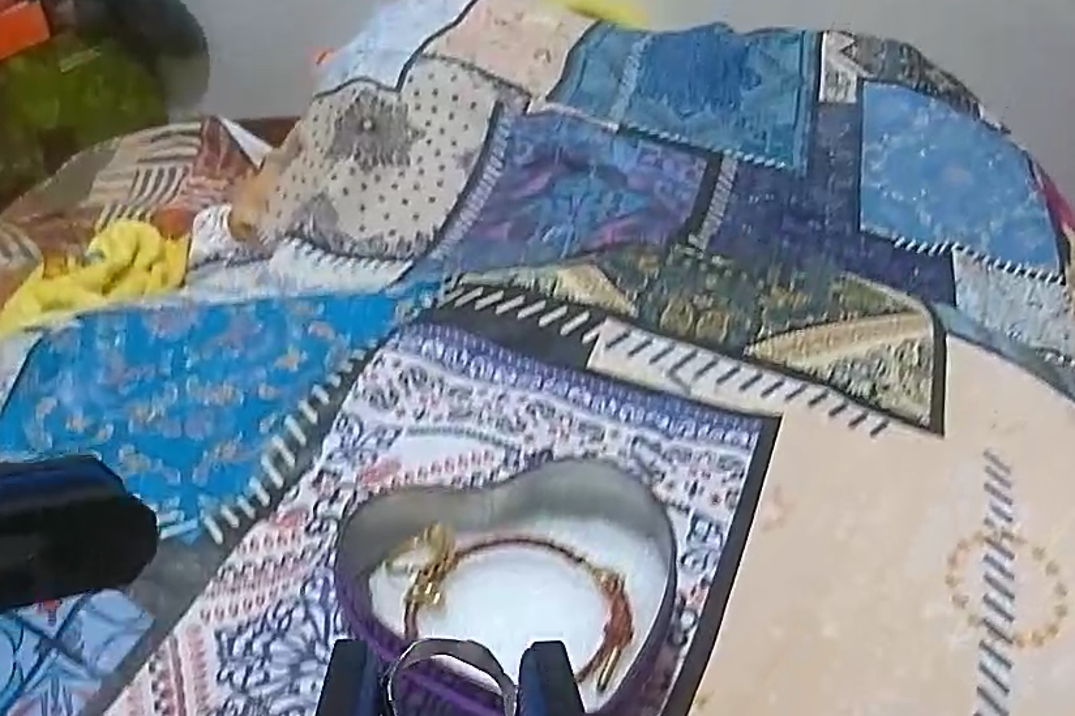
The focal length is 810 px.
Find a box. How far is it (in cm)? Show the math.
Position in the image: (553, 502)
Edges: (346, 518), (676, 611)
Span in the image = √((676 - 346)² + (611 - 518)²) = 343 px
Actual span ≈ 9.9 cm
Depth = focal length × actual span / span in the image = 810 × 9.9 / 343 = 23.4 cm
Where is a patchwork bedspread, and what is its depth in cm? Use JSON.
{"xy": [878, 548], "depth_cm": 25.7}
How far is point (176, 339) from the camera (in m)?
0.39
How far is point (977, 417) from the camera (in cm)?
30.0
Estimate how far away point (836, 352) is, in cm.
32.5
